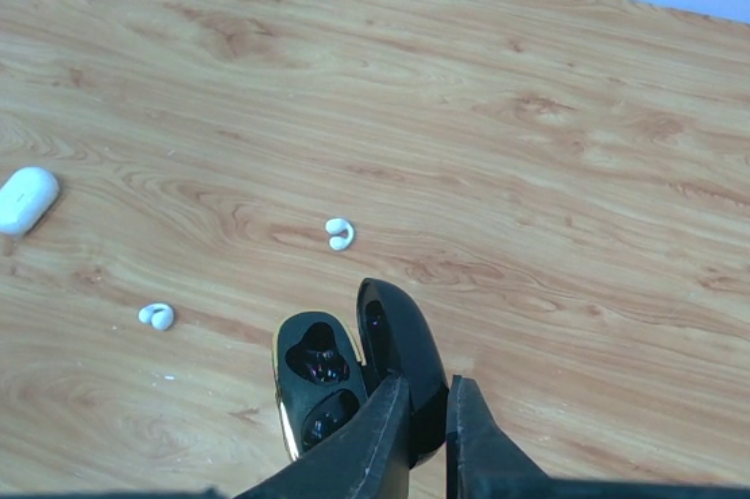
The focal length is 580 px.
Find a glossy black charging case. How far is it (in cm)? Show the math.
Pixel: (329, 376)
Edges: (274, 372), (443, 372)
Size in pixels = 443 − 274 = 169 px
Actual size ≈ 4.5 cm
Depth = focal length × actual size ÷ size in pixels = 580 × 4.5 ÷ 169 = 15.4 cm
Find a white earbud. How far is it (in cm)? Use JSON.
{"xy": [341, 229], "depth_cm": 50.3}
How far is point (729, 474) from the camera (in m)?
0.434
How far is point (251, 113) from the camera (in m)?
0.554
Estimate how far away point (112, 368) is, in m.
0.480
